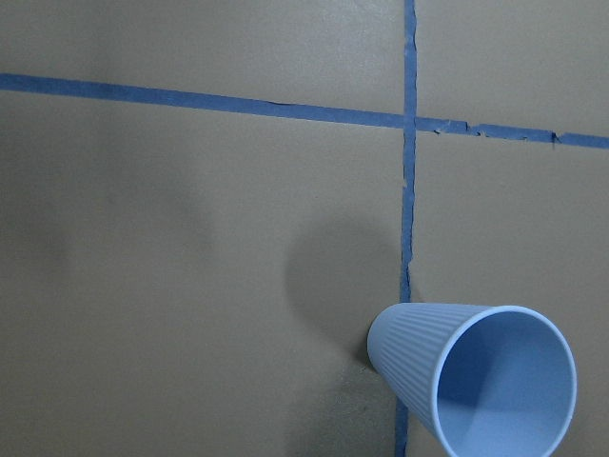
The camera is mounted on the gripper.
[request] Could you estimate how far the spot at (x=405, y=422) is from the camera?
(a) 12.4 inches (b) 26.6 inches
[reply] (a)
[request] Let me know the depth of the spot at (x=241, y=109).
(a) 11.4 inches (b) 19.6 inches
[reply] (a)
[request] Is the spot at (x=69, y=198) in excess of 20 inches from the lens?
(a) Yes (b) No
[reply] (b)
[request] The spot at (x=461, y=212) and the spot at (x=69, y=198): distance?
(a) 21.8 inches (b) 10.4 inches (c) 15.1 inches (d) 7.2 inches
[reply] (b)
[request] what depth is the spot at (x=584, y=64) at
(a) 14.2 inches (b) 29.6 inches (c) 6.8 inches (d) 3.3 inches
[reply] (a)
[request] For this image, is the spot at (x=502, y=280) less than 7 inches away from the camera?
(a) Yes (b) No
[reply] (b)
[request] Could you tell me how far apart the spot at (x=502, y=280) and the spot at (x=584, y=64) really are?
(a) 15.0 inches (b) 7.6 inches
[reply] (b)
